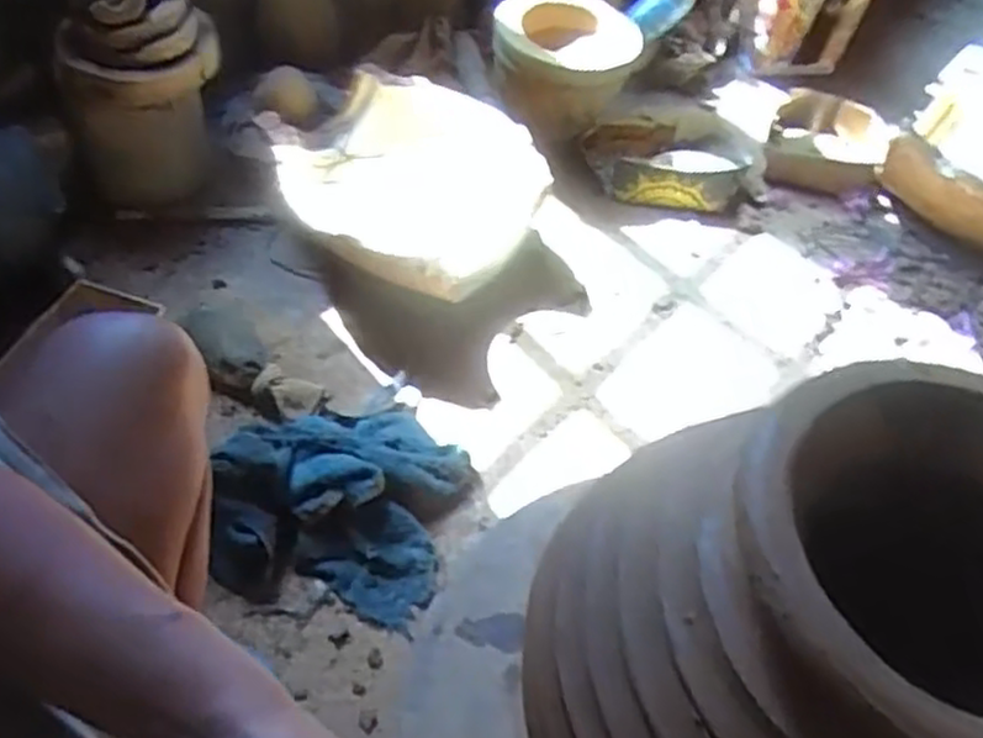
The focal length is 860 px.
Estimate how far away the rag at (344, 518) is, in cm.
92.5
